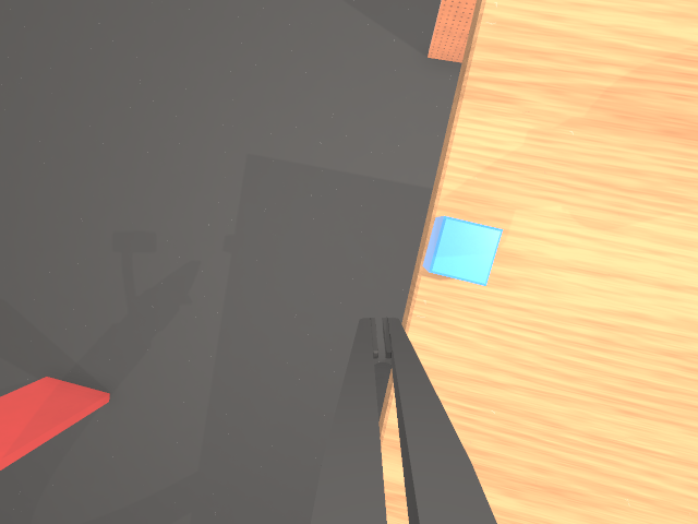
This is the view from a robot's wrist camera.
Prompt: i need the depth for the block at (x=461, y=250)
Response: ~16.4 centimeters.

Prompt: I want to know how far the block at (x=461, y=250) is from the point at (x=413, y=316).
Response: ~5.7 centimeters.

Prompt: Which of these is closer to the viewer: the point at (x=548, y=202) or the point at (x=277, y=449)?
Response: The point at (x=548, y=202).

Prompt: I want the depth gap: how far behind the point at (x=413, y=316) is the point at (x=332, y=94)?
Response: ~75.7 centimeters.

Prompt: The point at (x=195, y=447) is it farther from camera than the point at (x=614, y=88)?
Response: Yes.

